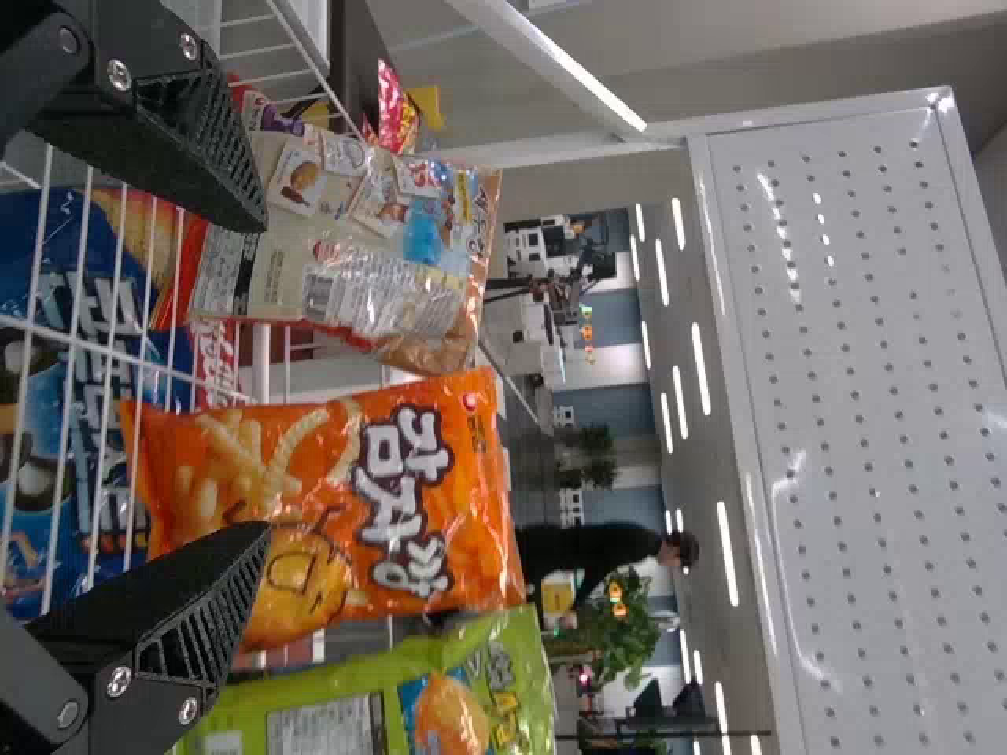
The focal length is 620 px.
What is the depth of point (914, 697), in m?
0.36
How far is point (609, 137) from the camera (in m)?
0.47
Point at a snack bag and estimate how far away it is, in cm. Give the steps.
Position in the image: (379, 486)
Endpoints: (151, 534), (501, 482)
Span in pixels = √((501 - 151)² + (534 - 482)²) = 354 px
Physical span ≈ 20.8 cm
Depth = focal length × physical span / span in pixels = 620 × 20.8 / 354 = 36.4 cm
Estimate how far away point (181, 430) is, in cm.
33.9
